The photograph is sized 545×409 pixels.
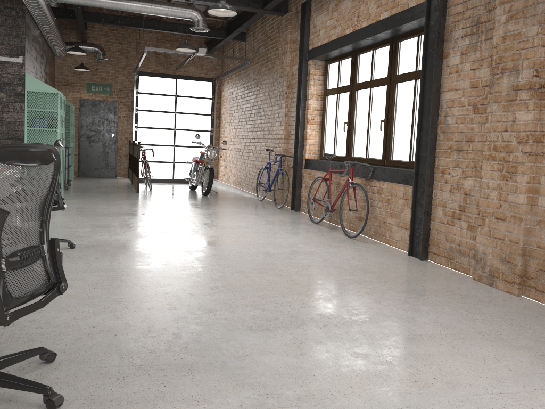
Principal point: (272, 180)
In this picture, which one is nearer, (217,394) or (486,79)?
(217,394)

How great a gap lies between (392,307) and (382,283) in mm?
606

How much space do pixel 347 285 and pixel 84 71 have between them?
9.98 m

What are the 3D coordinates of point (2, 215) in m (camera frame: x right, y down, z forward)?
(-1.01, 0.13, 1.76)

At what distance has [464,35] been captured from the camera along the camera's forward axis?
448 centimetres

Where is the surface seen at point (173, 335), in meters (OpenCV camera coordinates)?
(-0.57, 0.89, 2.73)

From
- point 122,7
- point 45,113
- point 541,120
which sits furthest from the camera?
point 45,113

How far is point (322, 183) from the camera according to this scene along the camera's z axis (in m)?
7.31

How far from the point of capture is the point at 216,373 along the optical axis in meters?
2.30

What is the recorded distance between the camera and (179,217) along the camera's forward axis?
22.6 ft

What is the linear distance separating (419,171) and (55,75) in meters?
10.7

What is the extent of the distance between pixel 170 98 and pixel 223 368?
1182 cm

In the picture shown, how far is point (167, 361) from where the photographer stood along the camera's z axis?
240cm

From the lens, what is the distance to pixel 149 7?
7.63 meters

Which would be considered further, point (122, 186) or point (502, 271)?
point (122, 186)

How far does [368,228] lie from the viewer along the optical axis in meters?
6.04

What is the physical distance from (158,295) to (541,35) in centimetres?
351

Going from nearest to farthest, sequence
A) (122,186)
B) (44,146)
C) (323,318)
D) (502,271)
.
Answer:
(44,146) < (323,318) < (502,271) < (122,186)

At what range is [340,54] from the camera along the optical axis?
23.8 ft

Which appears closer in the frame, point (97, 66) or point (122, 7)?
point (122, 7)

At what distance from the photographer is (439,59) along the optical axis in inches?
187

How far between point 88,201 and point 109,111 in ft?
17.5

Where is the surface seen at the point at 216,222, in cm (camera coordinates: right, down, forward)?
(-78, 59, 664)
